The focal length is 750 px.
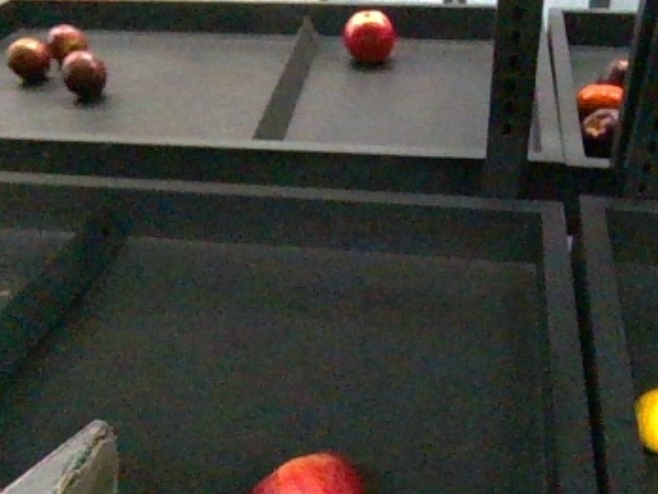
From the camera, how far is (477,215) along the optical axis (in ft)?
2.781

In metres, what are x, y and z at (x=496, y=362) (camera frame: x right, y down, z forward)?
(0.163, 0.112, 0.717)

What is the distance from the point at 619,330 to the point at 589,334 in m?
0.028

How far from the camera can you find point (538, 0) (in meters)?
0.782

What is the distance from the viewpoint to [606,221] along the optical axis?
2.701ft

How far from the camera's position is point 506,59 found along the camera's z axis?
0.825 meters

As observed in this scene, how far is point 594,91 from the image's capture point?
3.935 ft

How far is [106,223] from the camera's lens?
3.061 ft

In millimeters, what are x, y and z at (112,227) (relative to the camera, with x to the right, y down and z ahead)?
(-268, -24, 944)

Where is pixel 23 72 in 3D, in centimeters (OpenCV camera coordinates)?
(-58.3, -33.3, 147.6)

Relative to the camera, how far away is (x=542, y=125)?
3.527ft

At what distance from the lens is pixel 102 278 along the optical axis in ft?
2.911

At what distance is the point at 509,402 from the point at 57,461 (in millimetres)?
624

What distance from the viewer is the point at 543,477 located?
0.584m
